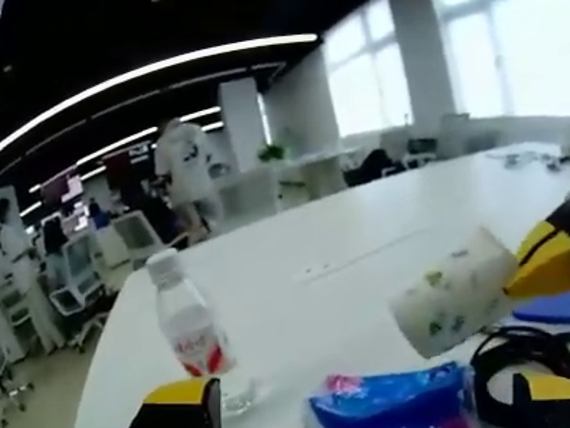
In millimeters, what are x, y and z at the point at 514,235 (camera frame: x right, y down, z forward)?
(413, 30, 443)

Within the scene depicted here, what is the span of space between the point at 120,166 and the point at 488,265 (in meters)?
3.425

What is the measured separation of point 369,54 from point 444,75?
1.276 metres

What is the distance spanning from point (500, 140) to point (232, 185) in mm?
2307

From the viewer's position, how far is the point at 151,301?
66.4 centimetres

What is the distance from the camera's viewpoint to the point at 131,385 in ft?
1.198

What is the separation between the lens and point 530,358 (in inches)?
7.53

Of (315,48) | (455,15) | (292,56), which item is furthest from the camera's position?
(292,56)

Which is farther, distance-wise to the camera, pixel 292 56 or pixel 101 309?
pixel 292 56

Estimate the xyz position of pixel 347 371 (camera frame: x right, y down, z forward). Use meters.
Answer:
(0.061, 0.166, 0.289)

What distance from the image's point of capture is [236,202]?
2424 millimetres

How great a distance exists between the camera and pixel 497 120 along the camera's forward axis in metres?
2.107

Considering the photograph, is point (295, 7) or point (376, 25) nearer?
point (376, 25)

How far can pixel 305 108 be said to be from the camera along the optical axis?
5.516 m

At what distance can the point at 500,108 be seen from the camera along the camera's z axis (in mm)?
2050

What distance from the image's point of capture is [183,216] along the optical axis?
2531mm

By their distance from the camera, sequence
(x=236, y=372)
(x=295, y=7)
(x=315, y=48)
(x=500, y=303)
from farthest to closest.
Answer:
(x=315, y=48)
(x=295, y=7)
(x=236, y=372)
(x=500, y=303)

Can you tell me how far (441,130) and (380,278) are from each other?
2217 mm

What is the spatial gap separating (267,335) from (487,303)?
32.3cm

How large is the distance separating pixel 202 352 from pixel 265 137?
597.8 centimetres

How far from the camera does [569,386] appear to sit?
55mm

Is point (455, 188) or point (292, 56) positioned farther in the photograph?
point (292, 56)

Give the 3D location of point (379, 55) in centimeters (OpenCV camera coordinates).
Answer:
(104.9, -201.1, 333.0)
